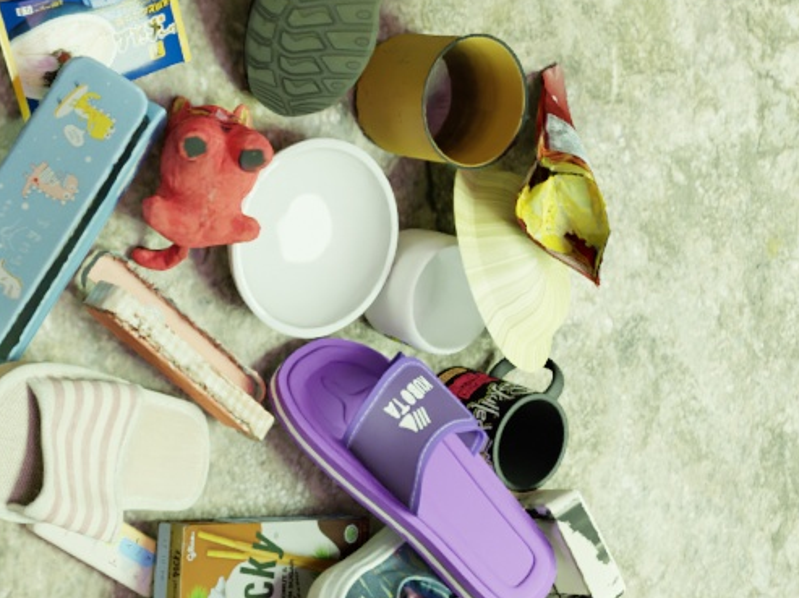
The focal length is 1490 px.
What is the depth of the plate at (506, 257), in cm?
118.7
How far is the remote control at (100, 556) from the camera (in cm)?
107.2
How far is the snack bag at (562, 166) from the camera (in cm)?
119.7
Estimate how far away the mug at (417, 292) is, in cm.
118.4
